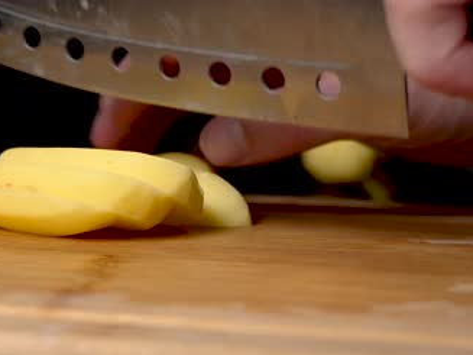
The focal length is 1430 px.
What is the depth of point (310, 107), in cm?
50.8
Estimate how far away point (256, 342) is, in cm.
38.4
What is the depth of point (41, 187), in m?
0.481
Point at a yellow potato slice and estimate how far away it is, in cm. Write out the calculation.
Location: (122, 165)
Endpoints: (5, 151), (201, 190)
Span in pixels = √((201 − 5)² + (190 − 151)²) = 200 px
Real span ≈ 6.8 cm
Distance from the camera = focal length × real span ÷ span in pixels = 1430 × 6.8 ÷ 200 = 48.6 cm
